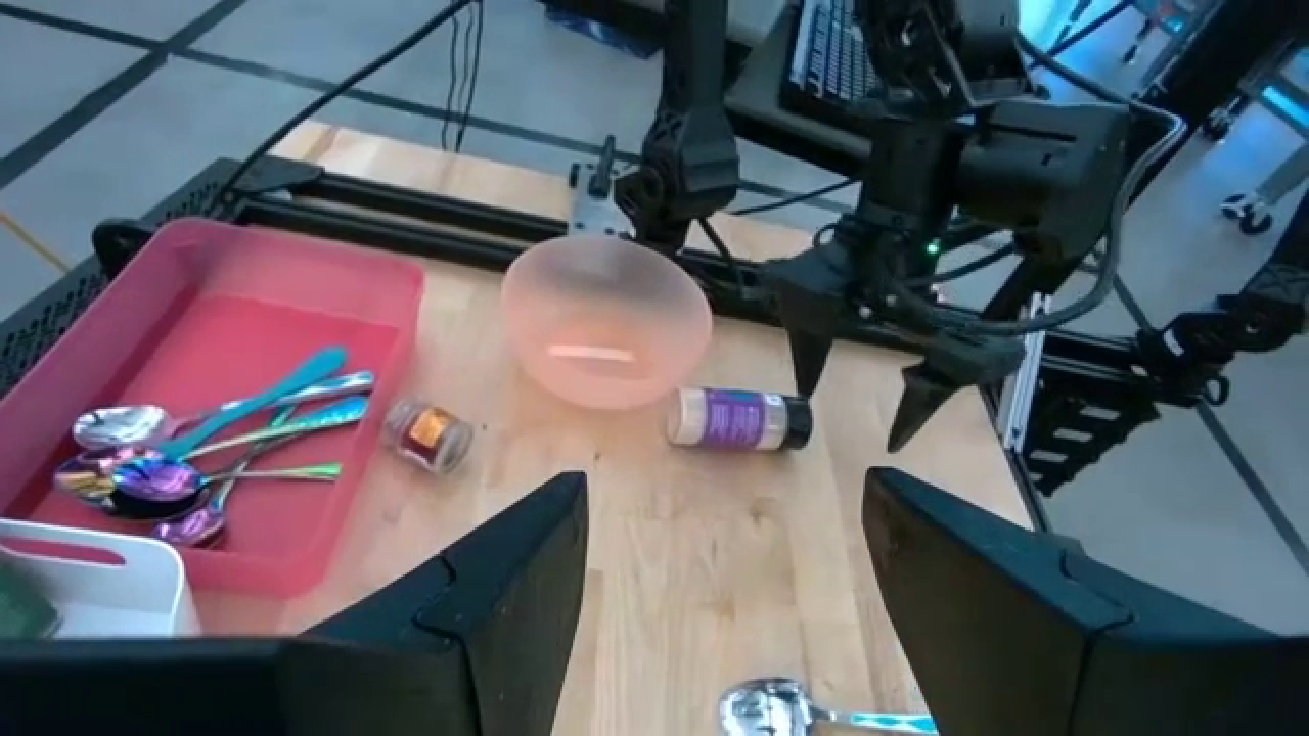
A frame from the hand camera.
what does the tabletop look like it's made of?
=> it looks like it's made of light-coloured wood.
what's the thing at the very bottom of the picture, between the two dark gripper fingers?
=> it's a shiny metal spoon with a blue and white patterned handle.
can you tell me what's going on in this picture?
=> a gripper's black fingers are over a wooden table holding a pink tray of colourful spoons, a translucent pink bowl, a couple of small jars or bottles and another spoon, with black robot arms at the back.
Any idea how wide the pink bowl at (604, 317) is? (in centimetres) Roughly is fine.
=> 17
